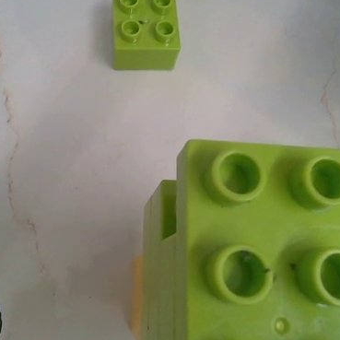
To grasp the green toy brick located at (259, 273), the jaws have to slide right.
